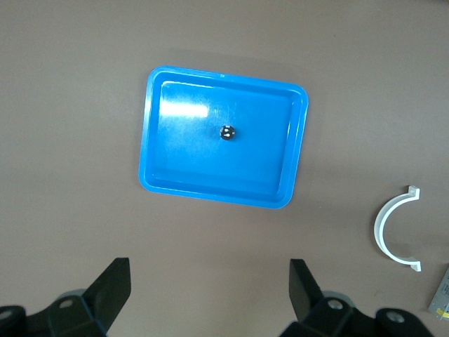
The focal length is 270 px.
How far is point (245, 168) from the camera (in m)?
0.61
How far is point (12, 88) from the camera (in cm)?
58.0
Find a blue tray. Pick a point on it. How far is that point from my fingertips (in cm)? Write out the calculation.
Where the fingertips would meet: pixel (209, 274), depth ~ 16.4 cm
Blue tray: pixel (161, 175), depth ~ 60.9 cm
Forward = object depth - fingertip depth = 60.9 - 16.4 = 44.5 cm
Right of the fingertips ~ -13.7 cm
Down from the fingertips ~ -5.2 cm
Straight-line distance = sqrt(forward**2 + right**2 + down**2) = sqrt(44.5**2 + (-13.7)**2 + (-5.2)**2) = 46.9 cm
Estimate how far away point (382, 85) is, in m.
0.58
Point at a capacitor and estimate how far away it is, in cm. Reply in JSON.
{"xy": [229, 132], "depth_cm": 54.8}
